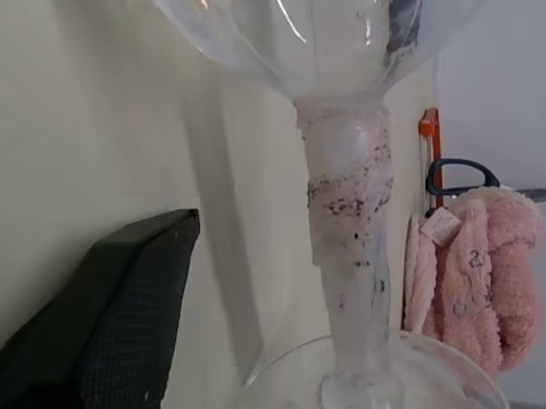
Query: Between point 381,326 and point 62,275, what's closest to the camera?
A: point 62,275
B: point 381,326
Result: A
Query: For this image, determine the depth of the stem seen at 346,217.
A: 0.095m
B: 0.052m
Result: A
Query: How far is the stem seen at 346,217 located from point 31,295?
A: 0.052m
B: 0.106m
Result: A
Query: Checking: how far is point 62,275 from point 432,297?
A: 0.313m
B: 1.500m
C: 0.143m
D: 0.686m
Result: A
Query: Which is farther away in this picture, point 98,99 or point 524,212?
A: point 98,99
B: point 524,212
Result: B
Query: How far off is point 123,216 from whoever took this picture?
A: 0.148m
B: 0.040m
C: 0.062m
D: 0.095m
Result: D
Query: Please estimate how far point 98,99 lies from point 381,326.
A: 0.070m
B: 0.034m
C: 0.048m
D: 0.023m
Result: A
